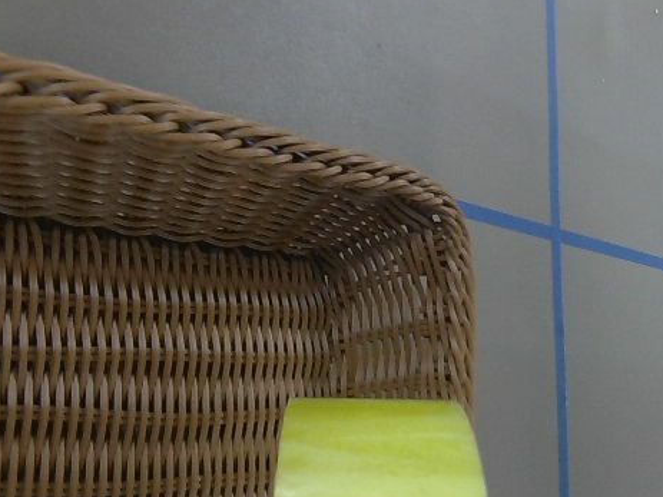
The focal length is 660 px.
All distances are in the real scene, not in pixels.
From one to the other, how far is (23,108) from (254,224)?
0.339 feet

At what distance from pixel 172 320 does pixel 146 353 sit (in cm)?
1.7

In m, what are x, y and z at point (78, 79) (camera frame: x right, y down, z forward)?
(-0.077, -0.051, 0.205)

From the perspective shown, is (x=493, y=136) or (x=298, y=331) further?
(x=493, y=136)

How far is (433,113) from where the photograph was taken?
40.3 centimetres

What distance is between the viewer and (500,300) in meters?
0.416

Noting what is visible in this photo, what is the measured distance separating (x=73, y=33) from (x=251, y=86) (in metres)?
0.084

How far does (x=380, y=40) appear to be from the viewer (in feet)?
1.262

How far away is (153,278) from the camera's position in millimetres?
268

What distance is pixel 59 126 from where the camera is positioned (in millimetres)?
208

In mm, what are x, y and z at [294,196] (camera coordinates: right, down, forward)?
(-15, -20, 267)

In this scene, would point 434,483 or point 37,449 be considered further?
point 37,449

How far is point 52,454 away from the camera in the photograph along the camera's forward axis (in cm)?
23.3

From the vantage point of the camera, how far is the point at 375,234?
30.2cm

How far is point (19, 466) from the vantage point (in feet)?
0.741

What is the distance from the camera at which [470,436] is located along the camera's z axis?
0.170 m

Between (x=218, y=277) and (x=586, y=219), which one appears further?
(x=586, y=219)

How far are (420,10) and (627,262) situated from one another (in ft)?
0.834

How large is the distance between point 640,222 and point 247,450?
0.394 meters

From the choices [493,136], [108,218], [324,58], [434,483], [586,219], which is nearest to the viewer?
[434,483]

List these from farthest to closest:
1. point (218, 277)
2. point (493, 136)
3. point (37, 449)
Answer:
point (493, 136)
point (218, 277)
point (37, 449)

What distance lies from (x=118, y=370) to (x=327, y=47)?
20.4 centimetres

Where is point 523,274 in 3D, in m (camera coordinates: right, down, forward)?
(0.125, 0.017, 0.433)
